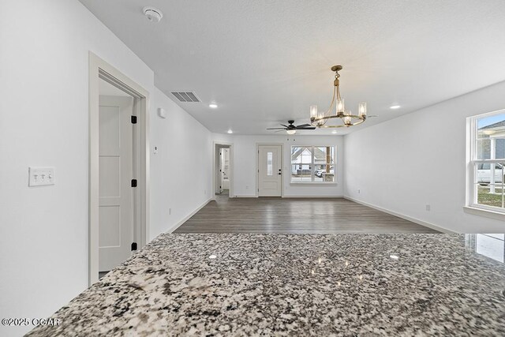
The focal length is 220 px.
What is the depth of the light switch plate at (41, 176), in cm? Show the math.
Endpoints: (28, 176), (54, 176)
True size ≈ 15.9 cm
Size in the image = 54 - 28 = 26 px
Distance from the camera = focal length × true size / size in the image = 220 × 15.9 / 26 = 134.5 cm
